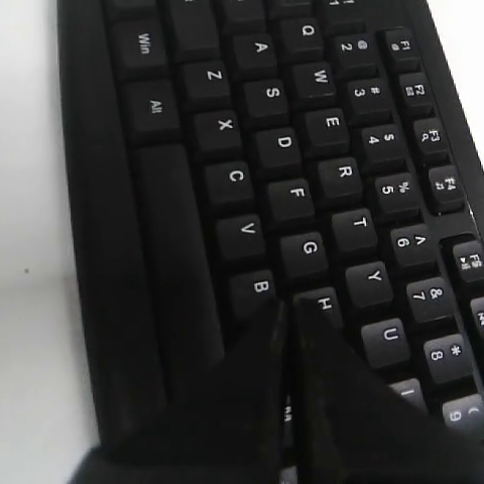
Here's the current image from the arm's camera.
The keyboard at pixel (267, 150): nearer than 10 centimetres to the end effector's fingertips? Write 1 for yes and 0 for no. -> 1
